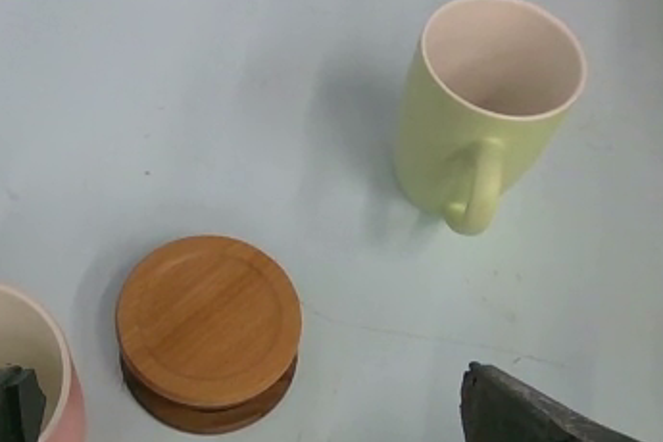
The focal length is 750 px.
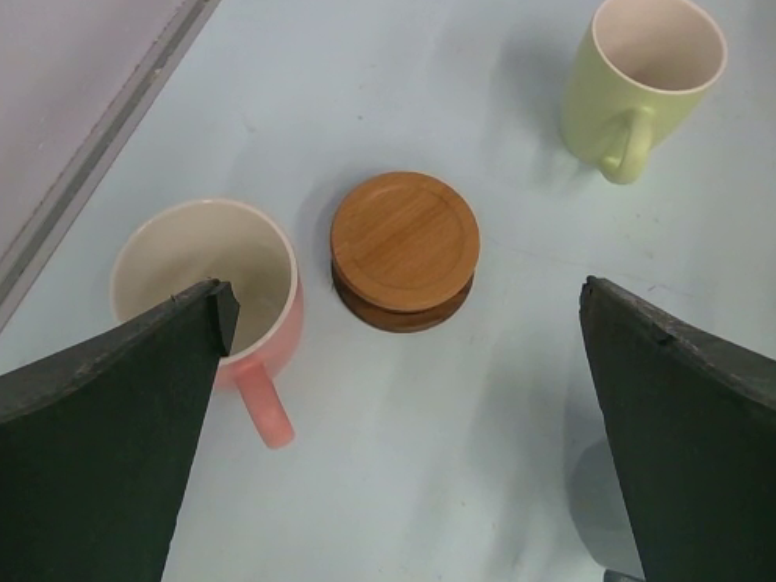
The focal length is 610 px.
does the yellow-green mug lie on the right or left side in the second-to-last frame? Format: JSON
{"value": "right"}
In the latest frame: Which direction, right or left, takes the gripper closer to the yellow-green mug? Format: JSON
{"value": "right"}
